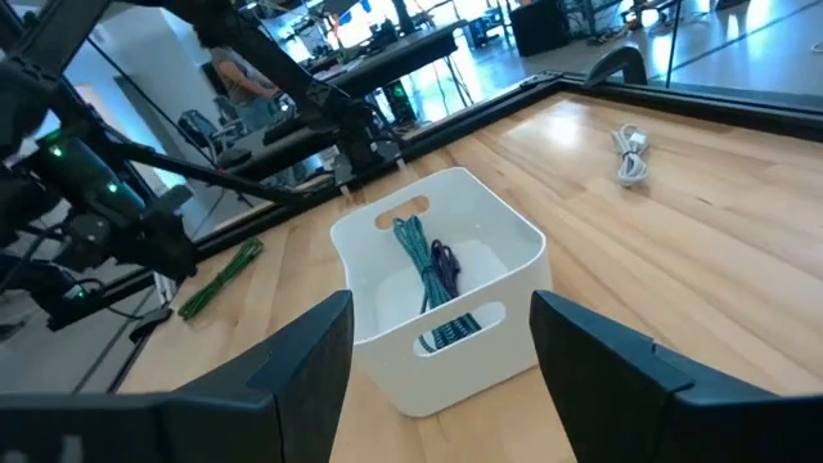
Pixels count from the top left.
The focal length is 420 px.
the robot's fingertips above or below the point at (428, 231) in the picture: Below.
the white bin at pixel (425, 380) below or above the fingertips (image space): Below.
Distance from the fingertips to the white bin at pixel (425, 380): 0.172 m.
